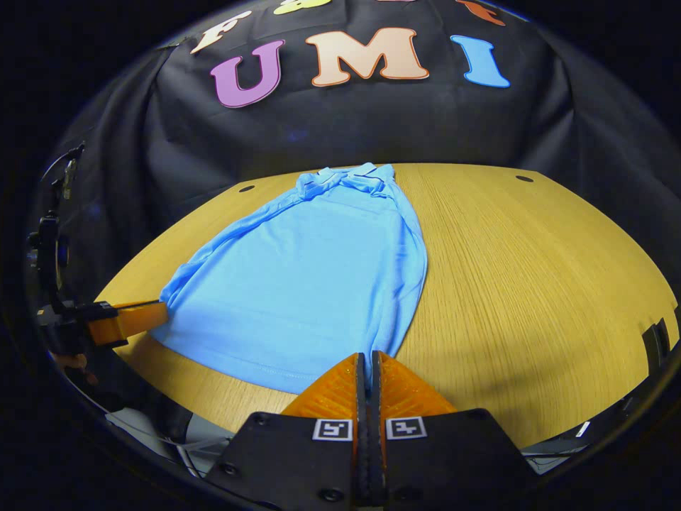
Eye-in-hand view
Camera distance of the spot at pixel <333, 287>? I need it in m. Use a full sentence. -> Looking through the camera, the spot at pixel <333, 287> is about 0.233 m away.
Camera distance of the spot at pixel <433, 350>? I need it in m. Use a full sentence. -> Looking through the camera, the spot at pixel <433, 350> is about 0.152 m away.
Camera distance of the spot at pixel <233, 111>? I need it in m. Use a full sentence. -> Looking through the camera, the spot at pixel <233, 111> is about 0.552 m away.
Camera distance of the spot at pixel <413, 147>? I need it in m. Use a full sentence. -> Looking through the camera, the spot at pixel <413, 147> is about 0.622 m away.
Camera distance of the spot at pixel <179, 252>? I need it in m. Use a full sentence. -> Looking through the camera, the spot at pixel <179, 252> is about 0.384 m away.
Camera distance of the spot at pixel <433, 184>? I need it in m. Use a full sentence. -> Looking through the camera, the spot at pixel <433, 184> is about 0.452 m away.
